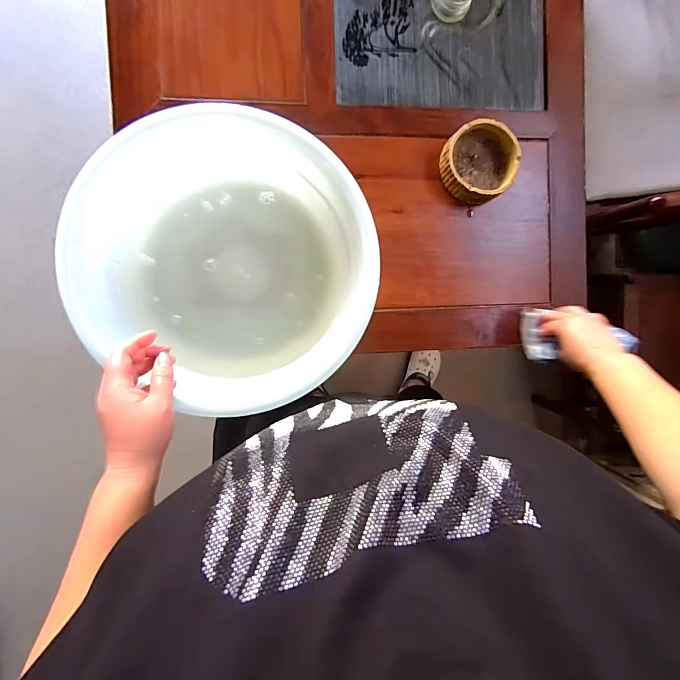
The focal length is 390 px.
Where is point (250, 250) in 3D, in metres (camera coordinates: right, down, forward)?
(-0.127, -0.130, 0.570)

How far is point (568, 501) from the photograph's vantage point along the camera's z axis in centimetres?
22.9

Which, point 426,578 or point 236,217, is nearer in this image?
point 426,578

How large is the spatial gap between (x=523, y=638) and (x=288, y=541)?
130 millimetres

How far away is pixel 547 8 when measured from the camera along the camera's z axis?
24.73 inches

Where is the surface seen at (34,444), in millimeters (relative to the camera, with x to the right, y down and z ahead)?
(-1016, 345, 1403)

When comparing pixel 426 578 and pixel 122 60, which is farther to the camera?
pixel 122 60

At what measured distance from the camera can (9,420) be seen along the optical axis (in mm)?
1339

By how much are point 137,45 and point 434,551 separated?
2.476 ft

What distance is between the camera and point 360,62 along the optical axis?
0.62 meters

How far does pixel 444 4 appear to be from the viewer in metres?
0.62

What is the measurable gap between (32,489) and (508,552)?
5.495 feet

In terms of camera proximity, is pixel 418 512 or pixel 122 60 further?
pixel 122 60

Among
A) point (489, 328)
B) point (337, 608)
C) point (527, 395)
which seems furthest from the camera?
point (527, 395)

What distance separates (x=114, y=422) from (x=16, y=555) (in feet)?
4.61

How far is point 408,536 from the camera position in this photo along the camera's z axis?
233 mm

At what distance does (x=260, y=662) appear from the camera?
0.638 ft

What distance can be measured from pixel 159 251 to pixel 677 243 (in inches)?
56.09

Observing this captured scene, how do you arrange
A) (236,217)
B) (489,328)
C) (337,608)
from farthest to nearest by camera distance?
(489,328)
(236,217)
(337,608)

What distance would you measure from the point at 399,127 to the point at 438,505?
0.60 m

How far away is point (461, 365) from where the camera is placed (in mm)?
1306

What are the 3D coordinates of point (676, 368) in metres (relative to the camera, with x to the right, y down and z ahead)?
(0.995, 0.082, 1.111)

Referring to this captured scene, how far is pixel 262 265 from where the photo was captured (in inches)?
22.80
